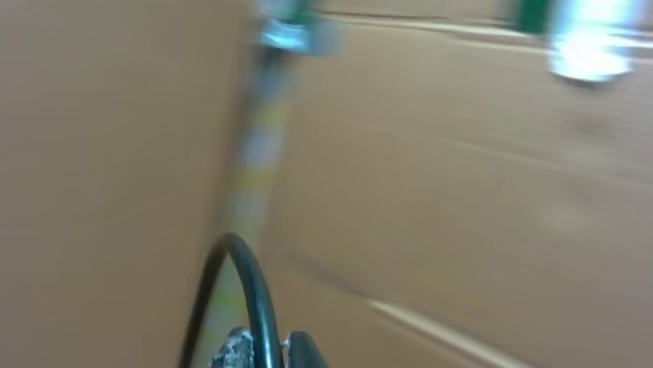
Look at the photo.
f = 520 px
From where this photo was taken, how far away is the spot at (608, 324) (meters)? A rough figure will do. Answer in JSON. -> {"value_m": 0.46}
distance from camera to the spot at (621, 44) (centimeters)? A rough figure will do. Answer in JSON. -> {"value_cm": 43}
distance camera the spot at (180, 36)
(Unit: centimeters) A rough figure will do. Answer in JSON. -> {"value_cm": 51}
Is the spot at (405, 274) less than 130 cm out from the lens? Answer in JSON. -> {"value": true}
